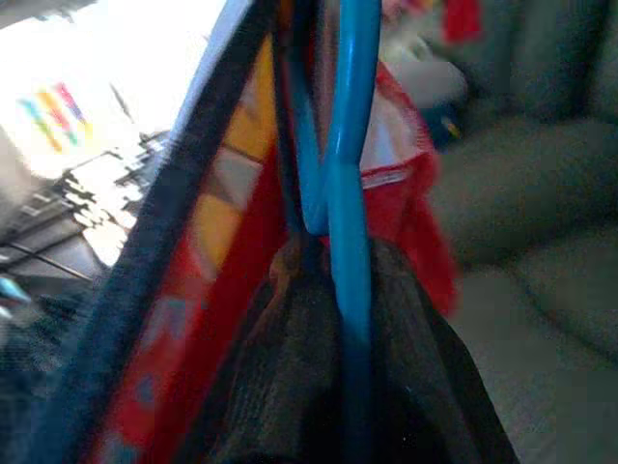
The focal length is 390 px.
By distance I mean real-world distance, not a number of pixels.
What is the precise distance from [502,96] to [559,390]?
2.096ft

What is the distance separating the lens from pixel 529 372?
0.475 metres

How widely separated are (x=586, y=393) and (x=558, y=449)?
78 mm

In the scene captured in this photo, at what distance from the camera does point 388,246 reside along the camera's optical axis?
0.262 ft

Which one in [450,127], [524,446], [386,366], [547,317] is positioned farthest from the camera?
[450,127]

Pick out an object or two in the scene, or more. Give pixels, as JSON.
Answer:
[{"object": "blue hanger", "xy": [348, 241]}]

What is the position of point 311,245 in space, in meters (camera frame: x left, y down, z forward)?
(-0.001, 0.004, 0.085)

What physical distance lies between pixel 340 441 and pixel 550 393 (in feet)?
1.615

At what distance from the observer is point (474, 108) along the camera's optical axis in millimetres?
902

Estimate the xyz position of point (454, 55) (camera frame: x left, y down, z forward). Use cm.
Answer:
(-33.7, -39.5, 88.5)

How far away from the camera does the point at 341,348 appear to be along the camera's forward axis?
0.064 m

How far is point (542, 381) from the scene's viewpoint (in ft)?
1.507

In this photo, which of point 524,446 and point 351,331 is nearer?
point 351,331

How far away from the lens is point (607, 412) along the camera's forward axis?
1.329ft

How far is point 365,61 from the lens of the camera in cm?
7.0

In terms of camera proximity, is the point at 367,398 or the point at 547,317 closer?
the point at 367,398

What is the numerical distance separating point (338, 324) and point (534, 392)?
49.5cm

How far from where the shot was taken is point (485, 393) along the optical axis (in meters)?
0.061
